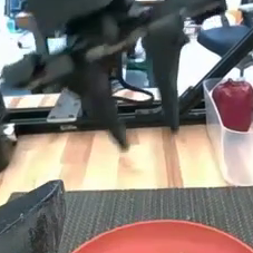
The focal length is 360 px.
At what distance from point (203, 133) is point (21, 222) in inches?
20.73

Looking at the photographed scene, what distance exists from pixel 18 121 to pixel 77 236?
0.31 metres

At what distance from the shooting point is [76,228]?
40.5 cm

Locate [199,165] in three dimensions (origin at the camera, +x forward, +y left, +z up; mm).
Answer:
(500, -102, -55)

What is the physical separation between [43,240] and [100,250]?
26.2 centimetres

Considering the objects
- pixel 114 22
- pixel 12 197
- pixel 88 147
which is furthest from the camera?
pixel 88 147

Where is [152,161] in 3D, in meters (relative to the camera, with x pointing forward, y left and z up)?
(0.523, -0.038, -0.050)

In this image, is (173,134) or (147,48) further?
(173,134)

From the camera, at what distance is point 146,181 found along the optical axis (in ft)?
1.57

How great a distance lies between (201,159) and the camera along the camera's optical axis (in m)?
0.52

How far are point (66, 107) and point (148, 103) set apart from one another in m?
0.15

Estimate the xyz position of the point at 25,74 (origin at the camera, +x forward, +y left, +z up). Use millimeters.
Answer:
(286, 77, 40)

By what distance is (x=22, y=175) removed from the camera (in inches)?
20.38

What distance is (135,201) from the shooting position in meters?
0.44

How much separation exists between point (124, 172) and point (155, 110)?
16.2cm

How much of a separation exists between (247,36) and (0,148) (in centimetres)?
40.9

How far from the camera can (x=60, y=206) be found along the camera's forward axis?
104 millimetres

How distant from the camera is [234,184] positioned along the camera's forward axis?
0.45 metres

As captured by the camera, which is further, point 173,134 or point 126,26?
point 173,134

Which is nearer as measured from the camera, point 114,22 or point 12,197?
point 114,22

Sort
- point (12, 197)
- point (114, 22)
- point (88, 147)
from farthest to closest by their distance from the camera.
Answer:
1. point (88, 147)
2. point (12, 197)
3. point (114, 22)

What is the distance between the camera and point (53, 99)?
759 mm

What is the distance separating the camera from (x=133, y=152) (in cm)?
55.0
